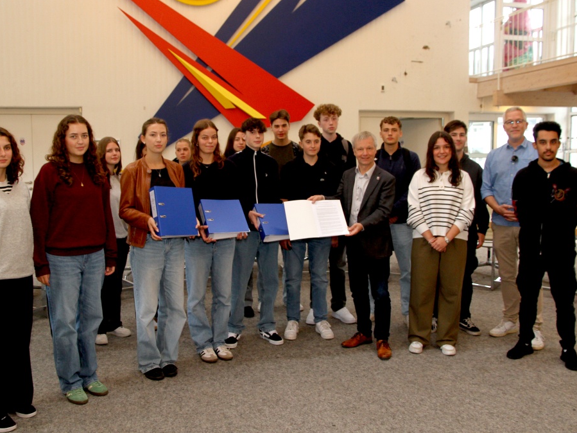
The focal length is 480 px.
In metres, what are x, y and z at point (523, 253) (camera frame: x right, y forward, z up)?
(1.54, 3.26, -0.24)

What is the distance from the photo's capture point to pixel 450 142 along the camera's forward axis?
3190mm

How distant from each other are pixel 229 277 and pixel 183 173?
2.41ft

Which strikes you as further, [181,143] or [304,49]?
[304,49]

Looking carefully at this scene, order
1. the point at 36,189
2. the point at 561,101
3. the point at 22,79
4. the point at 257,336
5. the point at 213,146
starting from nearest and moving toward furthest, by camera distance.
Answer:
the point at 36,189 → the point at 213,146 → the point at 257,336 → the point at 22,79 → the point at 561,101

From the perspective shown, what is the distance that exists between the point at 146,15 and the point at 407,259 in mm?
5176

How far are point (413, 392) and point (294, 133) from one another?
16.8 feet

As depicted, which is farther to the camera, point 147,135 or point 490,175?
point 490,175

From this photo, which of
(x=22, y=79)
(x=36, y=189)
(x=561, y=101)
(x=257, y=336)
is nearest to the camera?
(x=36, y=189)

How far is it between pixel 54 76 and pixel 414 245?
18.2ft

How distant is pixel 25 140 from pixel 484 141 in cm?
752

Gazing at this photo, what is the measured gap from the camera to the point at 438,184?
10.6ft

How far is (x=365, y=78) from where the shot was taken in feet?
24.6

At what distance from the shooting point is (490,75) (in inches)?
314

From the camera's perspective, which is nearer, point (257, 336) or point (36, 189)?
point (36, 189)

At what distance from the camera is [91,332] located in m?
2.58

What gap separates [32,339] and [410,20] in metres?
6.89

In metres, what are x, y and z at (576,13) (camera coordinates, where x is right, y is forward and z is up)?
(5.26, 9.03, 3.72)

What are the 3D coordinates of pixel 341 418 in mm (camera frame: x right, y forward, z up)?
(267, 2473, -1022)

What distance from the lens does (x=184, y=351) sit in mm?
3326

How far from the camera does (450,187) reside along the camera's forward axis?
321cm

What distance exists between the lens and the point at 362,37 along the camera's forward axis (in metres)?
7.44

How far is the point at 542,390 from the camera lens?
281 centimetres
